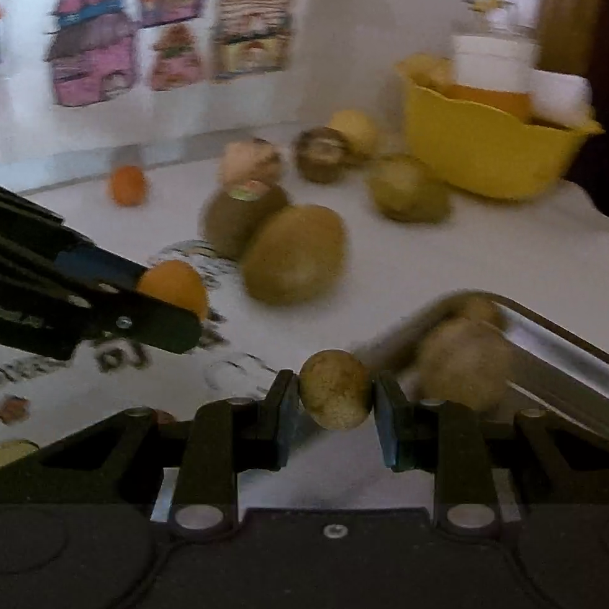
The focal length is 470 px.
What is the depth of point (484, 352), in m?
0.214
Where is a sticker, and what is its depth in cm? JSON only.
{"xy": [253, 30], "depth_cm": 36.3}
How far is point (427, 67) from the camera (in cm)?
45.6
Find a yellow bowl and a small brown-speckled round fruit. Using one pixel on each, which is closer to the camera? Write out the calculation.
Yellow bowl: at (477, 147), depth ≈ 37.4 cm
Small brown-speckled round fruit: at (335, 382), depth ≈ 14.3 cm
Depths: 14.3 < 37.4
Answer: small brown-speckled round fruit
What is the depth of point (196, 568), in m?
0.044
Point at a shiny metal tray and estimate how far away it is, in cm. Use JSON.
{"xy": [563, 374], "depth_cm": 25.1}
